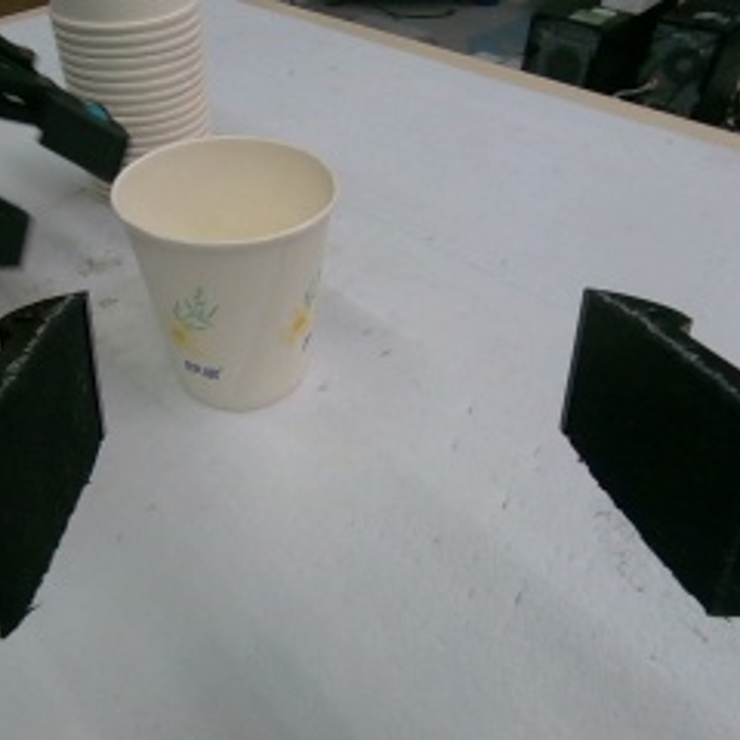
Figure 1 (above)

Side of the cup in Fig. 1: left.
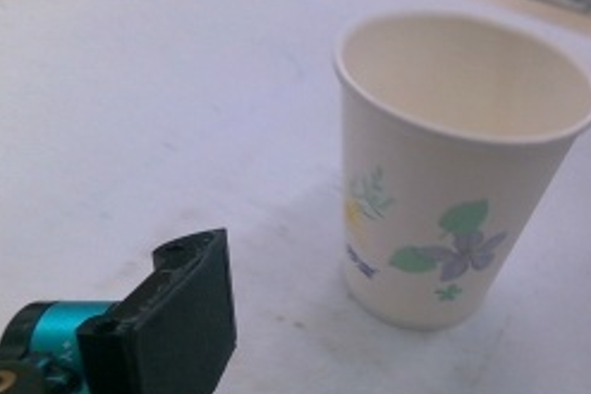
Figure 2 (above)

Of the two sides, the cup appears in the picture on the right.
